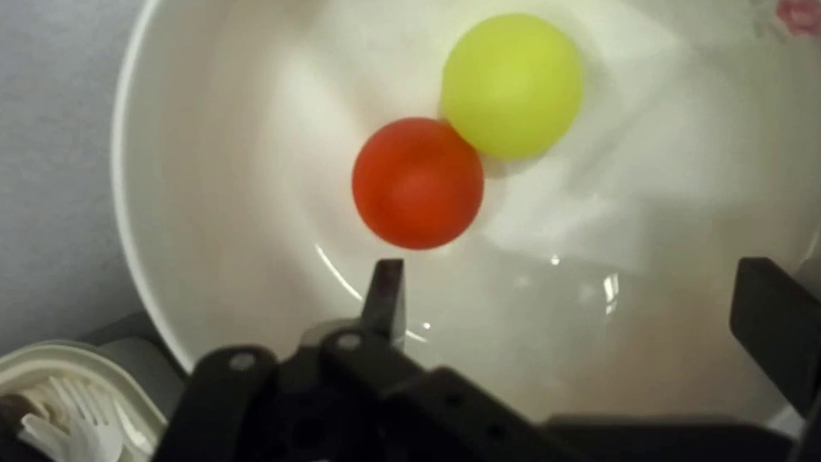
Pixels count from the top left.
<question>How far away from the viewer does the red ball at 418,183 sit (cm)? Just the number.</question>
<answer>17.3</answer>
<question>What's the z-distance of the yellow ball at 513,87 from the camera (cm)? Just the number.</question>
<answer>16.9</answer>
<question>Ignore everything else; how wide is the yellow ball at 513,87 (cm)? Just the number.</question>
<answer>4.1</answer>
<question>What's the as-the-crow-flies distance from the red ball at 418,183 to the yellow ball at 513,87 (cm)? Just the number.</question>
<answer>3.8</answer>
